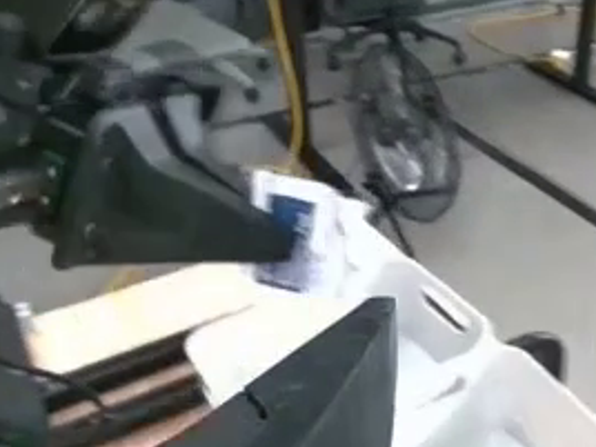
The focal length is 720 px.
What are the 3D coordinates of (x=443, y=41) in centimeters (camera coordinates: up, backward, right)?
(92.7, -358.1, 73.4)

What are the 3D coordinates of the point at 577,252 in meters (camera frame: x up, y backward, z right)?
(-0.091, -2.084, 0.842)

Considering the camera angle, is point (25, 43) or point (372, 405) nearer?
point (372, 405)

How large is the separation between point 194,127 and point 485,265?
1.879 m

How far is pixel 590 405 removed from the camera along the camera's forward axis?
1592 millimetres

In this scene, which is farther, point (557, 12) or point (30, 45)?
point (557, 12)

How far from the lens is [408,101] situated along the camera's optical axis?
2.141m

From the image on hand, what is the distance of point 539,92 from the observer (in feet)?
10.203

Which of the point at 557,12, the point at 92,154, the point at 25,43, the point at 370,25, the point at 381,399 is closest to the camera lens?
the point at 381,399

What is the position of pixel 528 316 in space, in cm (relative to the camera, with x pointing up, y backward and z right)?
(-25.3, -186.9, 61.3)

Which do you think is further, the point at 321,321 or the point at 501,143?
the point at 501,143

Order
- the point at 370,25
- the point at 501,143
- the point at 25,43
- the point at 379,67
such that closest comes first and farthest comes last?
1. the point at 25,43
2. the point at 379,67
3. the point at 501,143
4. the point at 370,25

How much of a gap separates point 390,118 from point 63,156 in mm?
1890

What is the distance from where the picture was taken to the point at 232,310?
705 mm

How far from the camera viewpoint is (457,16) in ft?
13.215

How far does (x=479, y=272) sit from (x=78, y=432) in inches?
64.03

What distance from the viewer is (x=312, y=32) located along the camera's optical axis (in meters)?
3.633

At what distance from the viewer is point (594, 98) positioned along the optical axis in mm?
2943

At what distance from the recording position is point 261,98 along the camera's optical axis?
10.209ft

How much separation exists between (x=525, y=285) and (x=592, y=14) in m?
1.512

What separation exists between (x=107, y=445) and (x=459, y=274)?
5.229 feet

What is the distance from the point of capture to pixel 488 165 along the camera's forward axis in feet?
8.465

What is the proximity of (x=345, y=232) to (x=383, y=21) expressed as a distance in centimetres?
343.7
